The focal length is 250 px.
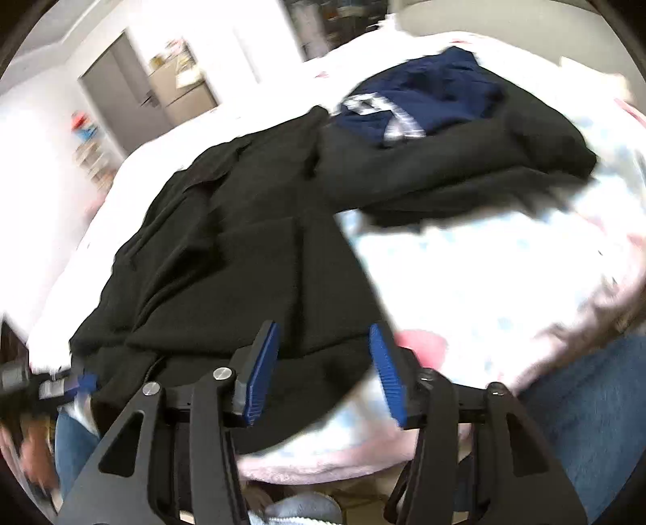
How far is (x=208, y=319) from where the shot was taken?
17.3 cm

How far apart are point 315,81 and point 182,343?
841 mm

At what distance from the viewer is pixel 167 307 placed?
18.9 cm

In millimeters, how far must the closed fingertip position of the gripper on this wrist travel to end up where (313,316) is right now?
38

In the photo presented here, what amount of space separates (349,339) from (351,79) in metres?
0.711

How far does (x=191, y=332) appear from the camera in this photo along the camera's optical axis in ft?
0.551

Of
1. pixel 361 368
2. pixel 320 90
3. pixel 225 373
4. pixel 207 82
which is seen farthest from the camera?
pixel 207 82

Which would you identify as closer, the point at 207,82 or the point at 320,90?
the point at 320,90

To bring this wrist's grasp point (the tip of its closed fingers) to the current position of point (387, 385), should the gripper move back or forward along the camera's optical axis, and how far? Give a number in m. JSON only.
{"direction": "back", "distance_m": 0.059}

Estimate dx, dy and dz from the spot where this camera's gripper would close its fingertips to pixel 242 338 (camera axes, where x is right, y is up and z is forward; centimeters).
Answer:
(-5.2, -1.0, 2.8)

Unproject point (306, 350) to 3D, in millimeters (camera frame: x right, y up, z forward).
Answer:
(-9, -52, 152)

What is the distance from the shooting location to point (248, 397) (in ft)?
0.194

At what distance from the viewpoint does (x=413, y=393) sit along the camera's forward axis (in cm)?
5.9

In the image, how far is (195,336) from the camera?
165mm

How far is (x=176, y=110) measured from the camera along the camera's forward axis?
1.667 m

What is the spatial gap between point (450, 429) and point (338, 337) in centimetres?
11.1

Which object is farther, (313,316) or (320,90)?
(320,90)

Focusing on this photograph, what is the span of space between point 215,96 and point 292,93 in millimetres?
1486

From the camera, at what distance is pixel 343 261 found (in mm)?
188

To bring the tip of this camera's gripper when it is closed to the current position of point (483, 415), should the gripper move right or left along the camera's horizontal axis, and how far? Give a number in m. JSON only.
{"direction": "right", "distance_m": 0.045}

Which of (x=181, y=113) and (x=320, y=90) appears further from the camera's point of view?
(x=181, y=113)

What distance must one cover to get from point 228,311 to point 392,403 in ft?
0.465

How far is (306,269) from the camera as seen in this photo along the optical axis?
0.620 feet

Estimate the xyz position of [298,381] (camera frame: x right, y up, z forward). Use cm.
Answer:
(-1.3, -6.9, 14.2)

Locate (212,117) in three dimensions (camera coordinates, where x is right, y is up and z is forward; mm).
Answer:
(-510, 715, 945)

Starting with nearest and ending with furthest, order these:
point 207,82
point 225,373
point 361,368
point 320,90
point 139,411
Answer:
1. point 139,411
2. point 225,373
3. point 361,368
4. point 320,90
5. point 207,82

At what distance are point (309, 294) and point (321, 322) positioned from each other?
24mm
